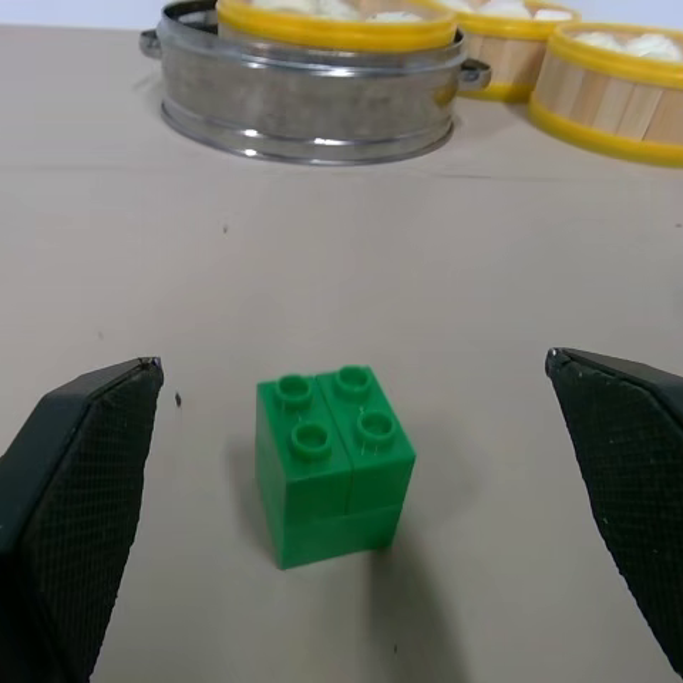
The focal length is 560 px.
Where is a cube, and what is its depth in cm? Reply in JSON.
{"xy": [335, 461], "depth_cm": 12.0}
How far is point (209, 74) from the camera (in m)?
0.322
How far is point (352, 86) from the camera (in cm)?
31.5
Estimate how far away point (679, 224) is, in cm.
32.1
